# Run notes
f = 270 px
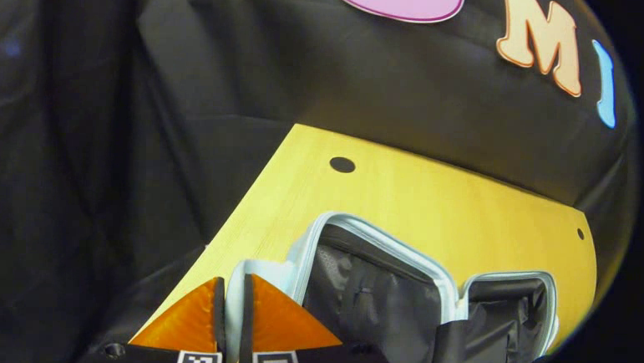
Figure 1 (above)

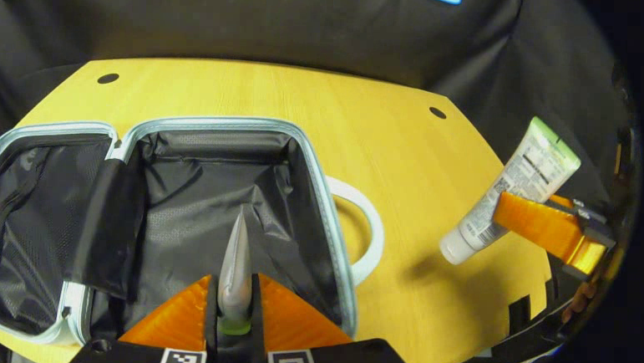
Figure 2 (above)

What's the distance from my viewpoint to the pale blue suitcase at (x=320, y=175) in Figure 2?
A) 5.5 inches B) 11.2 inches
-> B
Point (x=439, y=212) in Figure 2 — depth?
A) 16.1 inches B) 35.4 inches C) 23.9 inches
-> A
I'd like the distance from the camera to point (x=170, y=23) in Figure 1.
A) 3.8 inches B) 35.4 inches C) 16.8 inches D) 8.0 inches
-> C
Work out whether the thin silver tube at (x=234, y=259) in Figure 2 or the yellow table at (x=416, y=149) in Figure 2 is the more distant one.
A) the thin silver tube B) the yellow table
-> B
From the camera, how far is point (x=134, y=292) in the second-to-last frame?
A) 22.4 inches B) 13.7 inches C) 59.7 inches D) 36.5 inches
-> A
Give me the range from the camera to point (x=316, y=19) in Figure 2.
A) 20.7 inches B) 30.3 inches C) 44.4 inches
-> A
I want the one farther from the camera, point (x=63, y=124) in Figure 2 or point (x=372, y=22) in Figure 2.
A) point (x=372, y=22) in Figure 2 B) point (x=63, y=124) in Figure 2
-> A
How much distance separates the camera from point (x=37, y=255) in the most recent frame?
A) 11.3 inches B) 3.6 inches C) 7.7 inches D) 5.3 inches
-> D
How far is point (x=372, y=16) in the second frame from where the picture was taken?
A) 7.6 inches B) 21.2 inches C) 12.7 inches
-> B
